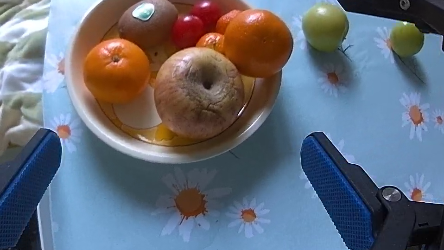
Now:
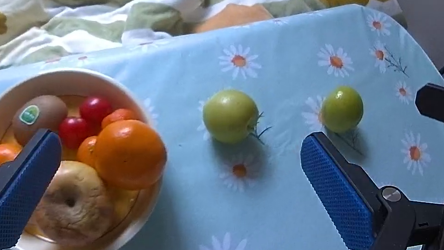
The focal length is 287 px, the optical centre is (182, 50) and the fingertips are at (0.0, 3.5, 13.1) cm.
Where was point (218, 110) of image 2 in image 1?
[319, 18]
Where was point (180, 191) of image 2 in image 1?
[285, 92]
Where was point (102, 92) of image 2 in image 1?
out of view
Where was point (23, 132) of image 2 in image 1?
[135, 30]
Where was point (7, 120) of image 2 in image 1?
[107, 24]
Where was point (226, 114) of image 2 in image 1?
[326, 22]
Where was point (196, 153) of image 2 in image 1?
[295, 60]
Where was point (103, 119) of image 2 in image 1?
[217, 20]
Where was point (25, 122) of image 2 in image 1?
[140, 18]
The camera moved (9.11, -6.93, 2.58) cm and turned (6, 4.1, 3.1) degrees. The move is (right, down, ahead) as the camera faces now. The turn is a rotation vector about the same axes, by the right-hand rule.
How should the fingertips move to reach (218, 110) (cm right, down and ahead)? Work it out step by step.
Same point in image 1: (319, 18)
Lens distortion: too large to triangulate
Depth: about 26.3 cm
Right of the camera = (x - centre x) * depth / focal length = (218 - 182) * 26.3 / 287 = 3.3 cm
Down from the camera = (y - centre y) * depth / focal length = (110 - 50) * 26.3 / 287 = 5.5 cm
Offset = (right, down, depth) - fingertips = (3.3, 5.5, 26.3) - (0.0, 3.5, 13.1) = (3.3, 2.0, 13.2) cm
Would closing now pinch that exact spot? no
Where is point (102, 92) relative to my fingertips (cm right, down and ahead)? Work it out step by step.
Same point in image 1: out of view, so can't triangulate
Depth: about 29.1 cm
Right of the camera: about -8.5 cm
Down from the camera: about 4.4 cm
Offset = (right, down, depth) - fingertips = (-8.5, 4.4, 29.1) - (0.0, 3.5, 13.1) = (-8.5, 0.9, 16.0) cm
Would closing now pinch that exact spot? no
